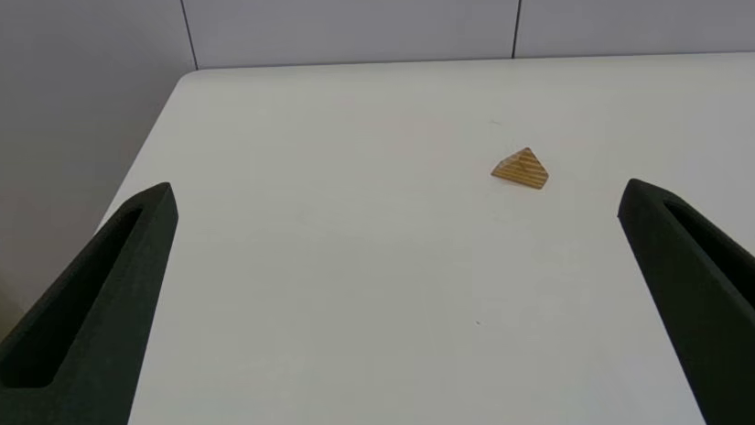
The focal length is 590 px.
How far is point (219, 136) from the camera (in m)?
0.609
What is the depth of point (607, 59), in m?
0.718
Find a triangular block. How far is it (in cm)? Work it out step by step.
Pixel: (520, 168)
Endpoints: (504, 159), (548, 172)
Apparent size = sqrt((548 - 504)^2 + (172 - 159)^2) = 46 px
Physical size ≈ 4.1 cm
Depth = focal length * physical size / apparent size = 590 * 4.1 / 46 = 52.6 cm
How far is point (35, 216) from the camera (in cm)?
88.4
